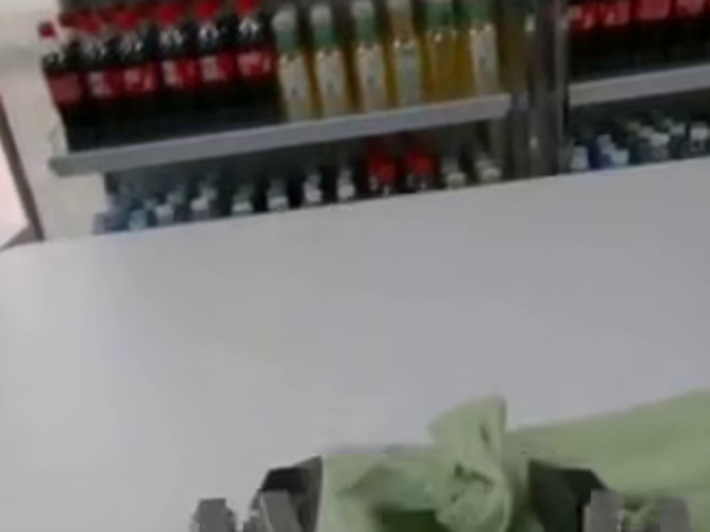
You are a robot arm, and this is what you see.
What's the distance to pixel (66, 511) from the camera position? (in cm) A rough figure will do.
around 31cm
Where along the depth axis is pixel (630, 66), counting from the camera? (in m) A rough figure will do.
around 1.38m
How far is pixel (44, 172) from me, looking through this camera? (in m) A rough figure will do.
around 1.36m
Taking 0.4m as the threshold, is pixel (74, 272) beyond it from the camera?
yes
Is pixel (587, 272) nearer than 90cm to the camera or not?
yes
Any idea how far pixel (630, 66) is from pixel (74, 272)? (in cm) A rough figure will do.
around 118cm
